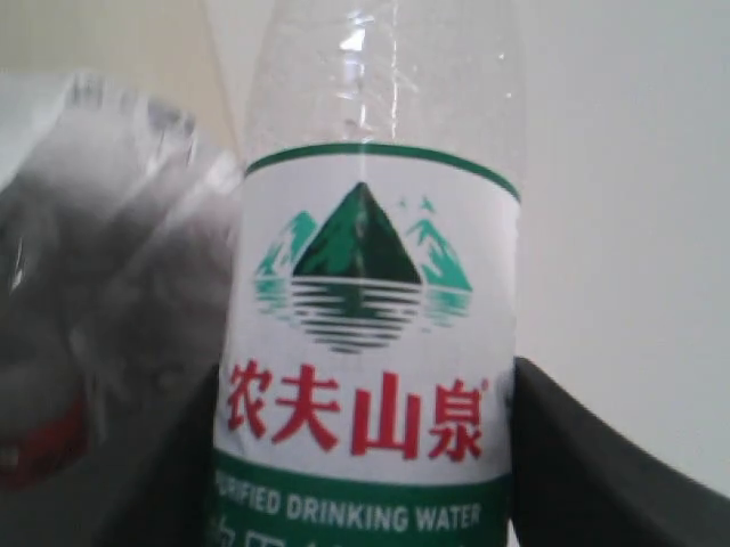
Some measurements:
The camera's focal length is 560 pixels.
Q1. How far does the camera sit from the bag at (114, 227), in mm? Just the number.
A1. 375

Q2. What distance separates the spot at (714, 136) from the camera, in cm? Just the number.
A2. 42.1

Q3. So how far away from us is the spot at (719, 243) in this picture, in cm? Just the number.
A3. 40.8

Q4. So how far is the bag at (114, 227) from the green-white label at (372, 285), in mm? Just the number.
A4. 331

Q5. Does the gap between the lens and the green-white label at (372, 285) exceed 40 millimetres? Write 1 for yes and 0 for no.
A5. 1

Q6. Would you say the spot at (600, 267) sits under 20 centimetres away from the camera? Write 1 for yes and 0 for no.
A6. 0

